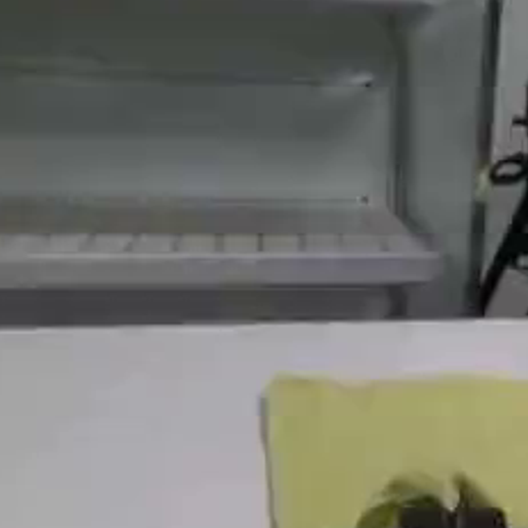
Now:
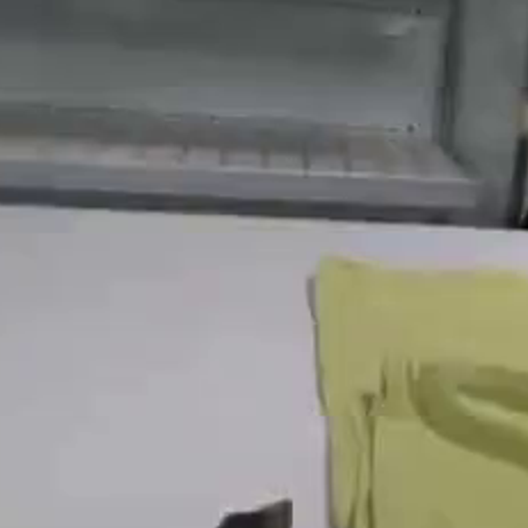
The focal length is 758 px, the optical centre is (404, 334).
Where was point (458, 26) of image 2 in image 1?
[406, 97]
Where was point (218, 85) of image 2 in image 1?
[168, 166]
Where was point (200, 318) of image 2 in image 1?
[144, 457]
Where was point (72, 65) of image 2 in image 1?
[17, 154]
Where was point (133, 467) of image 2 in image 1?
out of view
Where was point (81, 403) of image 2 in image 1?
out of view
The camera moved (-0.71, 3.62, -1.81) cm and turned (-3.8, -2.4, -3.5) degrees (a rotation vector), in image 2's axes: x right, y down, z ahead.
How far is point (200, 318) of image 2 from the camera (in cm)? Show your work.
Match in image 1: (144, 457)
Lens distortion: small
With the camera's turn undone = (144, 457) rotated by (3.8, 2.4, 3.5) degrees = (176, 390)
Shift in y = 390 − 318 = 72 px
Pixels from centre = 390 − 334 = 56 px
Depth = (focal length × move down − pixels from centre × move ahead) ÷ shift = (758 × 3.62 − 56 × (-1.81)) ÷ 72 = (2743.96 − (-101.36)) ÷ 72 = 2845.32 ÷ 72 = 39.5 cm
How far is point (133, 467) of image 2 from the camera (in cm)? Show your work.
Match in image 1: out of view, so can't triangulate
Estimated depth ≈ 26.7 cm
